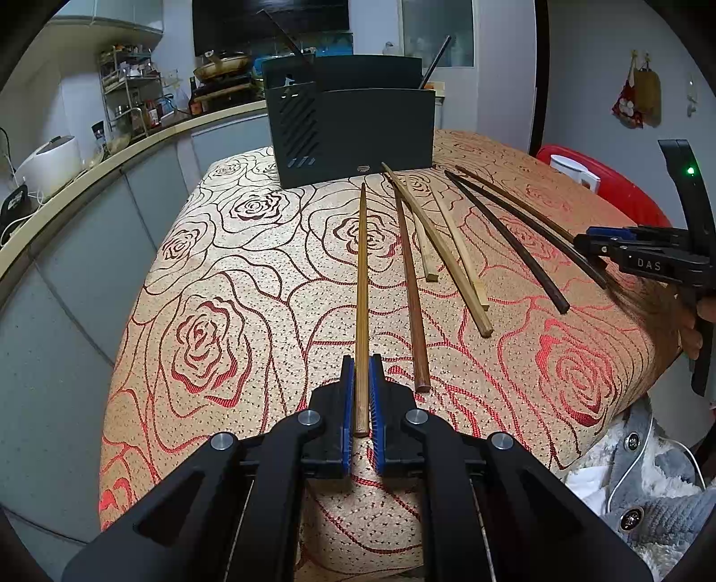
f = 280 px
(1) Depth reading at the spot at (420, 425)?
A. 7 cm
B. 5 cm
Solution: A. 7 cm
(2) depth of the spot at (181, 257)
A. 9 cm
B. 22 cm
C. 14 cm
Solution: B. 22 cm
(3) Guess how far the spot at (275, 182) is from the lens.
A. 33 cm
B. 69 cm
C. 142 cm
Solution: A. 33 cm
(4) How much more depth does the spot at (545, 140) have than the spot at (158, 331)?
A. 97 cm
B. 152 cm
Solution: B. 152 cm
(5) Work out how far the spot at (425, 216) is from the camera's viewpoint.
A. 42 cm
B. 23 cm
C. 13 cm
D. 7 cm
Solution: B. 23 cm
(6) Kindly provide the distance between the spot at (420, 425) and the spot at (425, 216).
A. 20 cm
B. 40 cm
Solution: A. 20 cm
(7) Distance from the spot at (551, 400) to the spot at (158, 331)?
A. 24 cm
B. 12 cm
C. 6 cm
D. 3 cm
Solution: A. 24 cm
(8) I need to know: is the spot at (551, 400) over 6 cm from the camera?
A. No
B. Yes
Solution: B. Yes
